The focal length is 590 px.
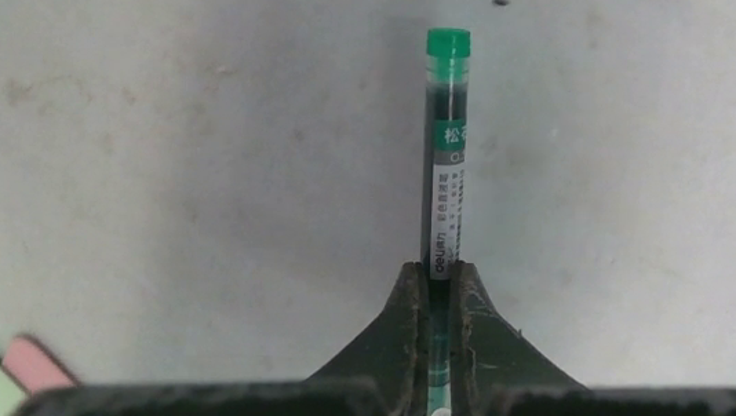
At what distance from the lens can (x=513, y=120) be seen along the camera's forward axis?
139mm

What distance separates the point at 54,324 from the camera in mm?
260

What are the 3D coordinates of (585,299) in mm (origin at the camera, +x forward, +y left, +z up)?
(145, -55, -23)

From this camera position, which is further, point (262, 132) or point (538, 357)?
point (262, 132)

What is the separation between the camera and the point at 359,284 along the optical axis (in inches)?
7.01

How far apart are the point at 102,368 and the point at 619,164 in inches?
8.59

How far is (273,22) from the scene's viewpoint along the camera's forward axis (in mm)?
162

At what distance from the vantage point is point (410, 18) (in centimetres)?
14.3

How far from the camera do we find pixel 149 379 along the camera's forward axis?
243mm

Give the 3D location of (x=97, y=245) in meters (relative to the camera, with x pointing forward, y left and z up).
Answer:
(0.230, 0.097, -0.014)

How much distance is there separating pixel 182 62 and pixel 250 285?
7.2 cm

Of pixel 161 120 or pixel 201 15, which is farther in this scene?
pixel 161 120

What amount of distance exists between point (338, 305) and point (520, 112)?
3.29 inches

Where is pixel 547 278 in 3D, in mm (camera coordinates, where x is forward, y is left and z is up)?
(148, -47, -18)

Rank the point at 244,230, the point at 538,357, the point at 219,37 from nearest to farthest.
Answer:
the point at 538,357
the point at 219,37
the point at 244,230

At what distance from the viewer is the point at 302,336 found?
7.72 inches

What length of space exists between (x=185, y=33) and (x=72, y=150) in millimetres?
70

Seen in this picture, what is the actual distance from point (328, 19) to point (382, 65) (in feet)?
0.061

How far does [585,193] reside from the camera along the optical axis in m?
0.136

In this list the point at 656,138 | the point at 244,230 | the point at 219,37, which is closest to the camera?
the point at 656,138

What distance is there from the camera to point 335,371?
85mm

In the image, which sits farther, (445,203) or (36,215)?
(36,215)

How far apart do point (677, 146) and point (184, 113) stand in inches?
5.53
